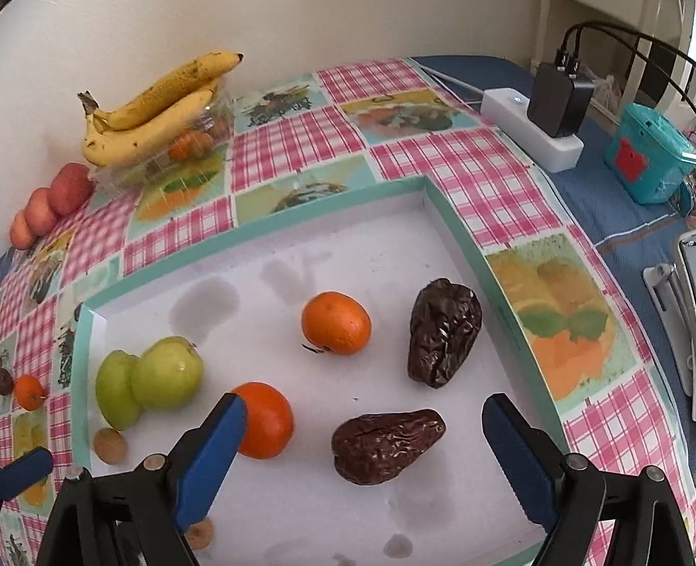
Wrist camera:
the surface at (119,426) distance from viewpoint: 150mm
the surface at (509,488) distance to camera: 123mm
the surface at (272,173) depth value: 258mm
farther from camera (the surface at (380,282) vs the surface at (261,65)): The surface at (261,65)
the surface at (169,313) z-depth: 207mm
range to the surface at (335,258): 209mm
